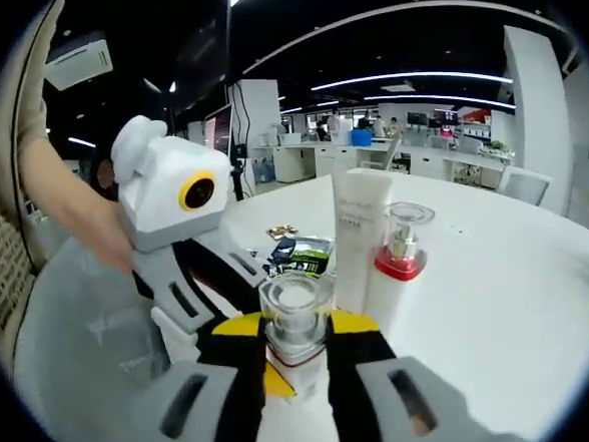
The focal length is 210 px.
Prompt: Compute the depth of the spot at (339, 126) in camera coordinates.
Response: around 9.6 ft

Prompt: What's the distance from my viewpoint to the spot at (306, 111)?
Response: around 17.0 ft

Prompt: Can you tell how far the spot at (392, 246) is from the camera?
Response: around 0.5 ft

